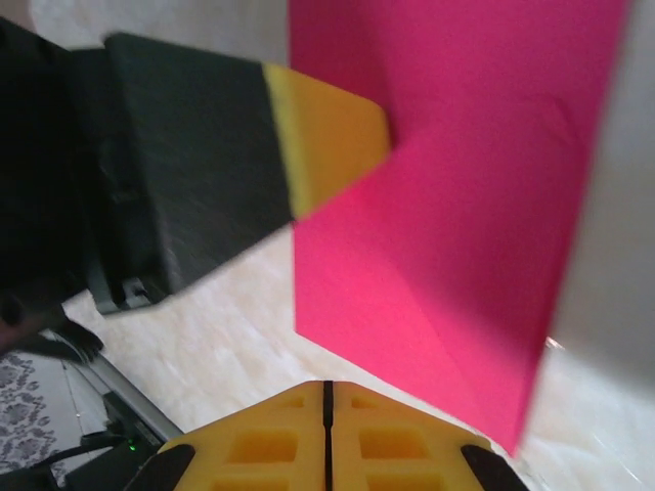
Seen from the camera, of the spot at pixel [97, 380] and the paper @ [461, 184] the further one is the spot at pixel [97, 380].
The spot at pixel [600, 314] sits 91 millimetres from the camera.
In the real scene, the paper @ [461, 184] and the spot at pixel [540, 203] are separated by 20 millimetres, point to point.
